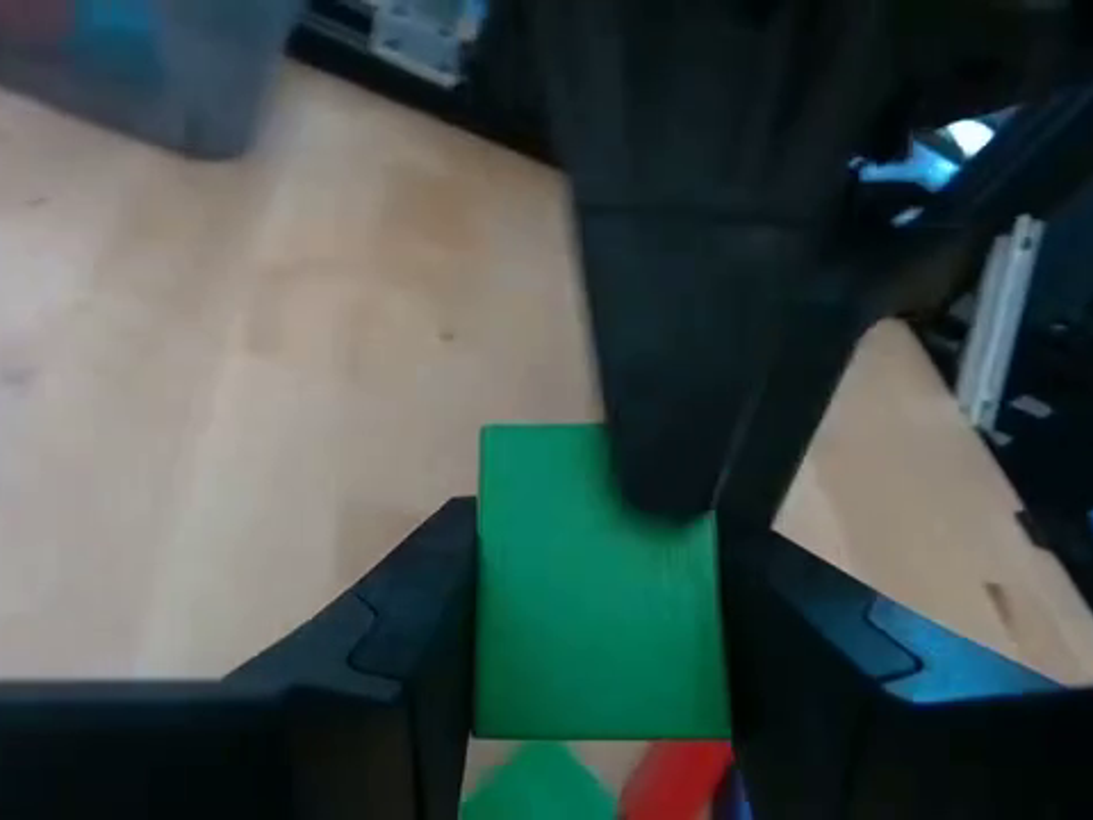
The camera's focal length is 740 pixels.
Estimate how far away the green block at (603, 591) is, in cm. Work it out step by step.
Physical size: about 3.5 cm
Opposite edges: (603, 433), (603, 739)
Size in pixels = 739 - 433 = 306 px
Distance = focal length * physical size / size in pixels = 740 * 3.5 / 306 = 8.5 cm
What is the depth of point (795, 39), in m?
0.082
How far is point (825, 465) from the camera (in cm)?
38.0
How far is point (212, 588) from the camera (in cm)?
19.5
